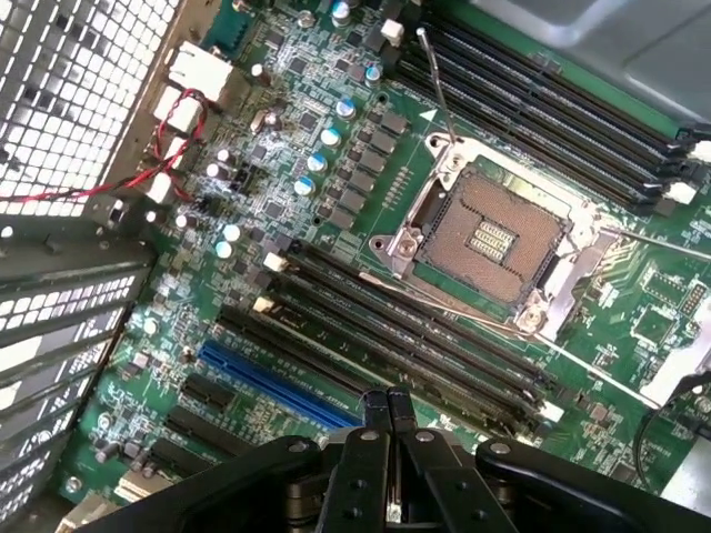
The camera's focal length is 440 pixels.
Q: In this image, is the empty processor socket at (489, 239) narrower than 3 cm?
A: no
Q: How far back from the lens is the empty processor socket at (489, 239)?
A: 21.2 cm
